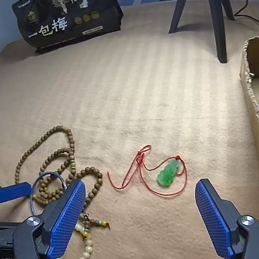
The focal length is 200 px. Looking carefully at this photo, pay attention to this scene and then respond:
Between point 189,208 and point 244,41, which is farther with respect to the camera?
point 244,41

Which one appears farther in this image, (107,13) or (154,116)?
(107,13)

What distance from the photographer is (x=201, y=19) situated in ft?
1.041

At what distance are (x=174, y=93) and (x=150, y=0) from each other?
0.359 metres

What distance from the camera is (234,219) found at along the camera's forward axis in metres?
0.071

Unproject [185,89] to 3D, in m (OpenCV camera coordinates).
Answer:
(0.073, -0.053, 0.246)

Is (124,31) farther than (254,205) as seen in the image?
Yes

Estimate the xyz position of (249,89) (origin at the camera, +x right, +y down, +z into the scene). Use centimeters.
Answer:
(10.5, -3.6, 14.7)

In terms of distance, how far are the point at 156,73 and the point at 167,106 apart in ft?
0.209

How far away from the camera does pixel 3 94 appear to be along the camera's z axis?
0.410 m

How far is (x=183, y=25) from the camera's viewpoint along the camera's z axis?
32.2cm

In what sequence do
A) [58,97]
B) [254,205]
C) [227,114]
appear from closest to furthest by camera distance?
[254,205] → [227,114] → [58,97]

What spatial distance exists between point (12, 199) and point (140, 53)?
29.6 centimetres

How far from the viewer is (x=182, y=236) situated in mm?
161

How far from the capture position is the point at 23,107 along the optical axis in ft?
1.131

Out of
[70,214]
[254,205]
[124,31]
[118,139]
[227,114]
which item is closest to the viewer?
[70,214]

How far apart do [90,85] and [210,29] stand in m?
0.232

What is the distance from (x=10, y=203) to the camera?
24.4cm

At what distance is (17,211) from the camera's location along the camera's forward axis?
233 mm

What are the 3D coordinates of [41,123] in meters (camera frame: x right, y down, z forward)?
(-0.147, -0.011, 0.303)

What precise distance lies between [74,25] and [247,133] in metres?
0.382

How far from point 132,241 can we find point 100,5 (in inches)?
15.59

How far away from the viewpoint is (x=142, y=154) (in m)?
0.217
